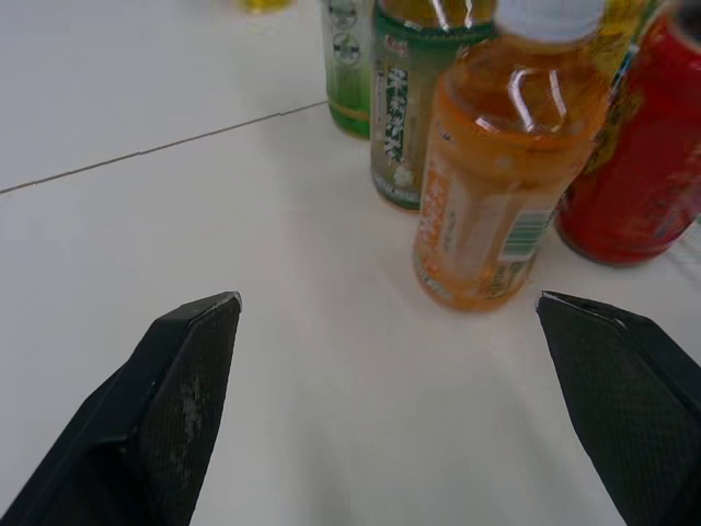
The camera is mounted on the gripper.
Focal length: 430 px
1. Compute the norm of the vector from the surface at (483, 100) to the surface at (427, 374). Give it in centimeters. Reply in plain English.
Best guess: 13.4 centimetres.
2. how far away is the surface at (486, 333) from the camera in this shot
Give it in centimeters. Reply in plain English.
Close to 23.2 centimetres.
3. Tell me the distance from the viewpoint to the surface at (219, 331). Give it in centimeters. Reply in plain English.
It's roughly 8.8 centimetres from the lens.
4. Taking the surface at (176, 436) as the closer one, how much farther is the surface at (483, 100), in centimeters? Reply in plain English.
Just about 8.5 centimetres.
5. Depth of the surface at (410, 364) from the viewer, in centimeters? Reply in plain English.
22.4 centimetres from the camera.
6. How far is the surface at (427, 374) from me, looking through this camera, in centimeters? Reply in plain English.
I'd say 22.2 centimetres.
